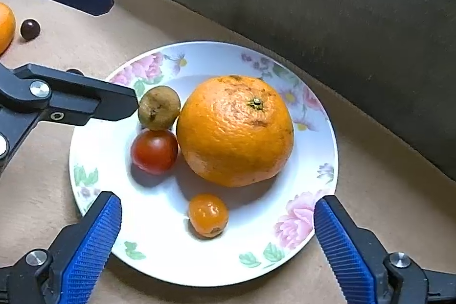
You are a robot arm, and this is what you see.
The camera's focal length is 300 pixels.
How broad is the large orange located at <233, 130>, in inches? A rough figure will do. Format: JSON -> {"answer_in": 3}
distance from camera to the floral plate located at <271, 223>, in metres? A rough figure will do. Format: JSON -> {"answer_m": 0.18}
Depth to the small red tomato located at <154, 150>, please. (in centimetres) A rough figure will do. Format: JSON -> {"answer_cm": 19}
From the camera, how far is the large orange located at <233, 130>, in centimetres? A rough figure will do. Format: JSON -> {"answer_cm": 16}
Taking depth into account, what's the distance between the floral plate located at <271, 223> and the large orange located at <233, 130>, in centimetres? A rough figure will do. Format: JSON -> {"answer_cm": 6}
